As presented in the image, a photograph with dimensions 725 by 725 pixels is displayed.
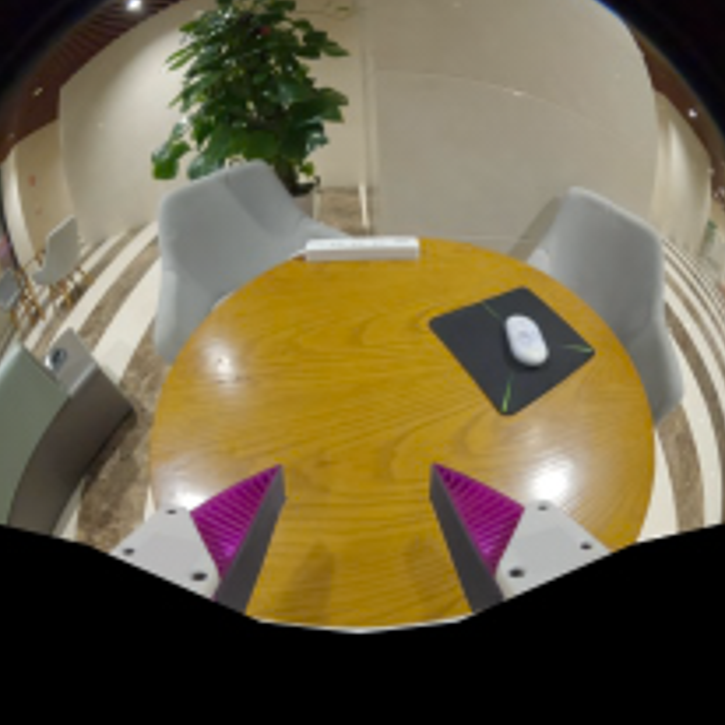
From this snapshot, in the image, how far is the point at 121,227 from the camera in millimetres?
2990

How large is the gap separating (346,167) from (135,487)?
132.74 inches

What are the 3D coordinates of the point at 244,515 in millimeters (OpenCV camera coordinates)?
(-48, 63, 108)

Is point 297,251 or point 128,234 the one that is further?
point 128,234

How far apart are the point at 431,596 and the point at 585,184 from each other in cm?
141.5

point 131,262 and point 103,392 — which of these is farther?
point 131,262

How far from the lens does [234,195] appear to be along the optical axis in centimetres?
96.6

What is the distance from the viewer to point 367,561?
26.5cm

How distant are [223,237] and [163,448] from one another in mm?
919

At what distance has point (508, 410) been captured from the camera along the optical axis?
36.9cm

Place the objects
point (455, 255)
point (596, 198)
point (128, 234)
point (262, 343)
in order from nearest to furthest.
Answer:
1. point (262, 343)
2. point (455, 255)
3. point (596, 198)
4. point (128, 234)

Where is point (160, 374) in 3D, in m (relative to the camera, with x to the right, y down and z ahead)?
(-1.105, 0.074, 1.421)

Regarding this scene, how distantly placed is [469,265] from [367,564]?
0.562 m

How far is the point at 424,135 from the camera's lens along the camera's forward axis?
0.767m

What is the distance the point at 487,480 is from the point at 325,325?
330 millimetres

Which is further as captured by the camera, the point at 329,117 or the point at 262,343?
the point at 329,117

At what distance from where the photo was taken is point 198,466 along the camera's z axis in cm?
33.3

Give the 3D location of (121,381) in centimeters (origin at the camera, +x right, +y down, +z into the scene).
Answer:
(-141.5, 12.5, 139.0)

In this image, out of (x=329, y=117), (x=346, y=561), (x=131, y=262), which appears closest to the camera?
(x=346, y=561)

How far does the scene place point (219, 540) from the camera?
8.8 centimetres

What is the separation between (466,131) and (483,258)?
21.57 inches

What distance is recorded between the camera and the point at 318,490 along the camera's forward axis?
317mm

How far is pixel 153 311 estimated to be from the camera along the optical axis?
1.800 m
